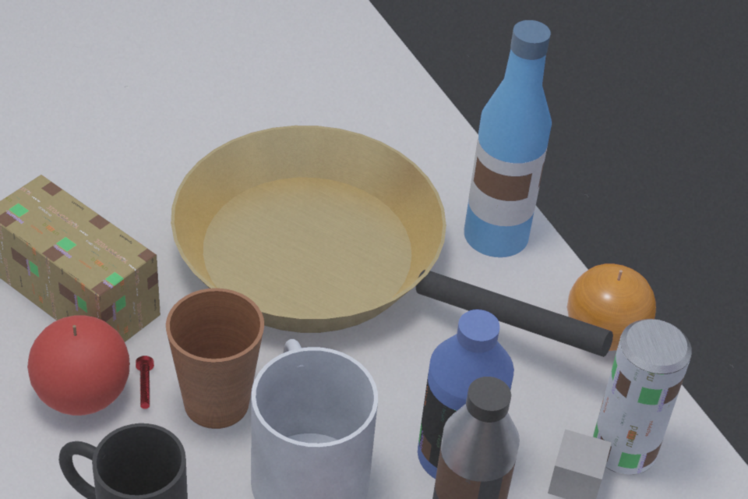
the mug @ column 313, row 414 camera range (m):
1.15
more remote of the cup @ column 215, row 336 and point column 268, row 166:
point column 268, row 166
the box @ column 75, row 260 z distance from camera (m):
1.19
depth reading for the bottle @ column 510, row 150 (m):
1.23
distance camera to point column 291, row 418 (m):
1.15
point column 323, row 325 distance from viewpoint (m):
1.22
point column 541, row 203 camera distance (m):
2.26
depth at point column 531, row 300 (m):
1.29
